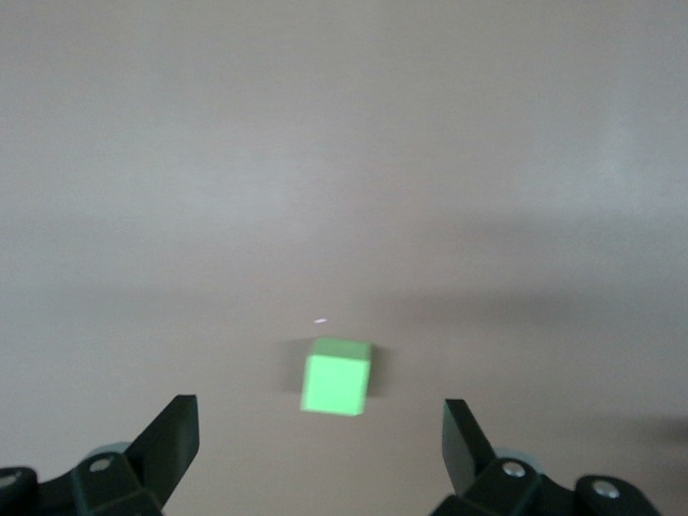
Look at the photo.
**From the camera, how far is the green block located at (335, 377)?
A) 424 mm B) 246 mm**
A) 424 mm

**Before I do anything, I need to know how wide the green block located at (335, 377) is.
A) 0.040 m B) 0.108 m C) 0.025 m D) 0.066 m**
D) 0.066 m

